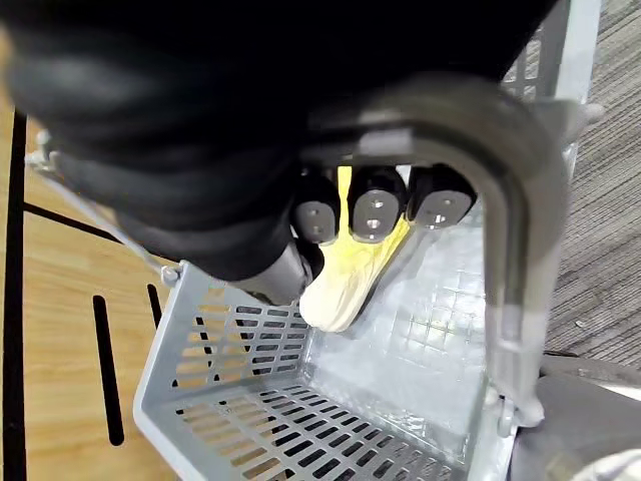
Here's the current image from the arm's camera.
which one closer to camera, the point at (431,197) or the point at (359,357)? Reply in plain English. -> The point at (431,197) is closer.
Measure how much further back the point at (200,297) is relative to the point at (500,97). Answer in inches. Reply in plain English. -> Estimated 9.9 inches.
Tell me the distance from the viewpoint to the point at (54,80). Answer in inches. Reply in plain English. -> Roughly 1.6 inches from the viewpoint.
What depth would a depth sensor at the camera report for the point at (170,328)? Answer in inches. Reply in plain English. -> The camera is 11.3 inches from the point at (170,328).
